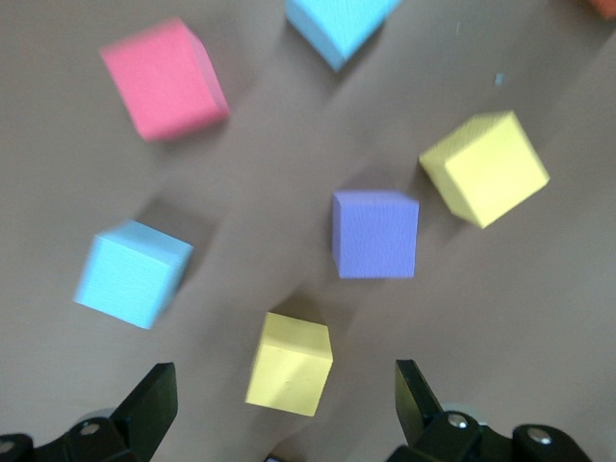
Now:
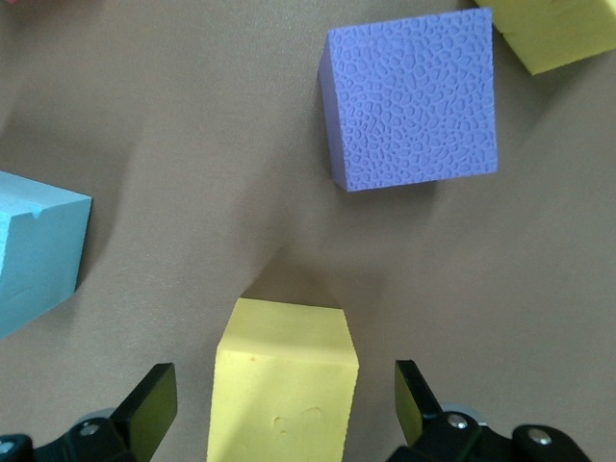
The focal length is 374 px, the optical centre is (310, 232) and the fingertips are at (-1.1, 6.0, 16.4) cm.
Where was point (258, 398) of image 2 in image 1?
[278, 371]
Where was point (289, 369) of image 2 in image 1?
[296, 358]
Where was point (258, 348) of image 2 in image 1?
[281, 345]
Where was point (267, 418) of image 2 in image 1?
[281, 381]
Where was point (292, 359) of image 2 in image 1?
[298, 353]
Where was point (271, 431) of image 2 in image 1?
[283, 388]
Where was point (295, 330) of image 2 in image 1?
[301, 337]
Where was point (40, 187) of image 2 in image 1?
[167, 239]
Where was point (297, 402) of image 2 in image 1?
[298, 375]
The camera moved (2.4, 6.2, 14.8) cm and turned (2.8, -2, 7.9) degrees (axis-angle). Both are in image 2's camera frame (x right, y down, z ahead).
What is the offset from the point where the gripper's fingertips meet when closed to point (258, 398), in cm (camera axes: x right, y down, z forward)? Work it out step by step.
Same point in image 1: (278, 371)
Lens distortion: small
With the camera's turn undone = (278, 371) rotated by (-2.8, 2, -7.9) degrees = (312, 394)
Disparity in x = 312 − 258 = 54 px
Pixels from centre = 312 − 310 = 2 px
Depth = (focal length × move right − pixels from centre × move ahead) / disparity = (374 × 2.4 − 2 × 14.8) / 54 = (897.6 − 29.6) / 54 = 868 / 54 = 16.1 cm
Right of the camera = (x − centre x) × depth / focal length = (258 − 310) × 16.1 / 374 = -2.2 cm
Down from the camera = (y − centre y) × depth / focal length = (398 − 232) × 16.1 / 374 = 7.1 cm
Offset = (right, down, depth) − fingertips = (-2.2, 7.1, 16.1) − (-1.1, 6.0, 16.4) = (-1.1, 1.1, -0.3) cm
Between the fingers? maybe
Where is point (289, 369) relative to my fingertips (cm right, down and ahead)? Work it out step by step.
Same point in image 1: (296, 358)
Lens distortion: small
With the camera's turn undone = (296, 358) rotated by (-2.8, 2, -7.9) degrees = (328, 379)
Disparity in x = 328 − 289 = 39 px
Pixels from centre = 328 − 310 = 18 px
Depth = (focal length × move right − pixels from centre × move ahead) / disparity = (374 × 2.4 − 18 × 14.8) / 39 = (897.6 − 266.4) / 39 = 631.2 / 39 = 16.2 cm
Right of the camera = (x − centre x) × depth / focal length = (289 − 310) × 16.2 / 374 = -0.9 cm
Down from the camera = (y − centre y) × depth / focal length = (369 − 232) × 16.2 / 374 = 5.9 cm
Offset = (right, down, depth) − fingertips = (-0.9, 5.9, 16.2) − (-1.1, 6.0, 16.4) = (0.2, -0.1, -0.2) cm
Between the fingers? yes
